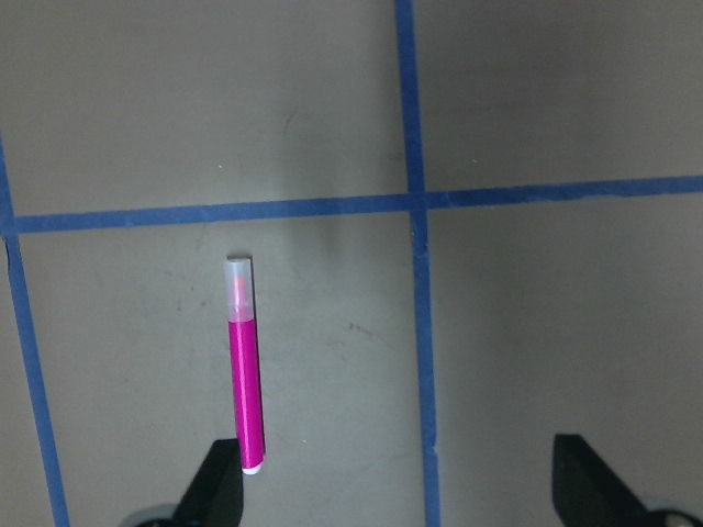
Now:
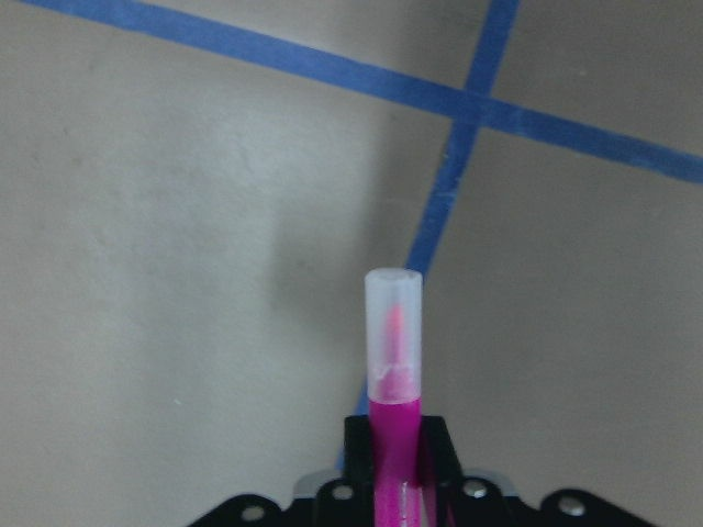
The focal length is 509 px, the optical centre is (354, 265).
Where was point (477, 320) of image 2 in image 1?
[468, 327]
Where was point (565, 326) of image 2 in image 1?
[529, 314]
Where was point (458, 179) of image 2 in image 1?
[424, 243]
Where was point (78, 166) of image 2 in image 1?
[199, 305]
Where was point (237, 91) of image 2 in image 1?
[278, 235]
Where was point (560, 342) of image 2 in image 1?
[530, 325]
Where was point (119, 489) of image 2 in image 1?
[270, 508]
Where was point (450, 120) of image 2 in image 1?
[406, 211]
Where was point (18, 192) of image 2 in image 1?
[169, 330]
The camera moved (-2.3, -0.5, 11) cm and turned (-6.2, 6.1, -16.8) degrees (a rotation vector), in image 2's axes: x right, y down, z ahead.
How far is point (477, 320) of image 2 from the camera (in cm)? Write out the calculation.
In image 1: (468, 327)
Lens distortion: small
With the camera's turn undone = (468, 327) rotated by (6.2, -6.1, 16.8) degrees = (398, 293)
Parallax in x = 398 − 477 = -79 px
Pixels from centre = 398 − 354 = 44 px
Depth = (focal length × move right − pixels from centre × move ahead) ÷ parallax = (509 × (-2.3) − 44 × 11) ÷ (-79) = (-1170.7 − 484) ÷ (-79) = -1654.7 ÷ (-79) = 20.9 cm
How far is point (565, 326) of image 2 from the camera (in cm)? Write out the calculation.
In image 1: (529, 314)
Lens distortion: small
With the camera's turn undone = (529, 314) rotated by (6.2, -6.1, 16.8) degrees = (457, 298)
Parallax in x = 457 − 565 = -108 px
Pixels from centre = 457 − 354 = 103 px
Depth = (focal length × move right − pixels from centre × move ahead) ÷ parallax = (509 × (-2.3) − 103 × 11) ÷ (-108) = (-1170.7 − 1133) ÷ (-108) = -2303.7 ÷ (-108) = 21.3 cm
